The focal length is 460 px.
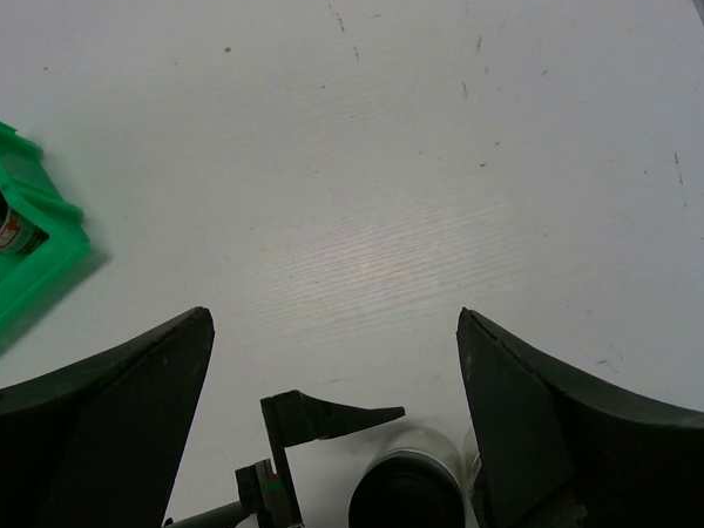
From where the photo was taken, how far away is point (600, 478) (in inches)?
2.52

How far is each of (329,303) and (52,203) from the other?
10.23 inches

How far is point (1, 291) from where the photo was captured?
396mm

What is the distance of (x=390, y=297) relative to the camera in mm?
369

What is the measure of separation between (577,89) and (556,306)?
0.579ft

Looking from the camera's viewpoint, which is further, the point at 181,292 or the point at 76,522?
the point at 181,292

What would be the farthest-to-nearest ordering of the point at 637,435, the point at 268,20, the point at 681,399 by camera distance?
the point at 268,20 → the point at 681,399 → the point at 637,435

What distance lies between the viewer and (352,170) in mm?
394

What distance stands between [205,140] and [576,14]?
13.36 inches

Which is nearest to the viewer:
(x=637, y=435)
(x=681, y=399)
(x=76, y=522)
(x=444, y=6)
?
(x=637, y=435)

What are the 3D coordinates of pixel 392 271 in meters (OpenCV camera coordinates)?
(0.033, 0.006, 0.372)

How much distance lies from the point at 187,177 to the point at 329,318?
19.0 cm

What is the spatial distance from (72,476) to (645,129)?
41.3 centimetres

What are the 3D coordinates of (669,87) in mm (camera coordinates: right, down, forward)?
(247, -137, 354)

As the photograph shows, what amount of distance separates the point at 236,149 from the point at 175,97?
90mm

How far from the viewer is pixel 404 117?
1.291 feet

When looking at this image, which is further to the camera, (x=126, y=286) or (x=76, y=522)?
(x=126, y=286)

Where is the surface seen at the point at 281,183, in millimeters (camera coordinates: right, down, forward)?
(-62, -71, 406)

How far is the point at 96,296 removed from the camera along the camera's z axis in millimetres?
424

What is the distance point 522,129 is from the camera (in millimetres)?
371

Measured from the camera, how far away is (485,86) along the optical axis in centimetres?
38.4

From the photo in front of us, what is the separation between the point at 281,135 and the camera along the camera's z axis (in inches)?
16.31

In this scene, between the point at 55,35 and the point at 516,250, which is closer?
the point at 516,250
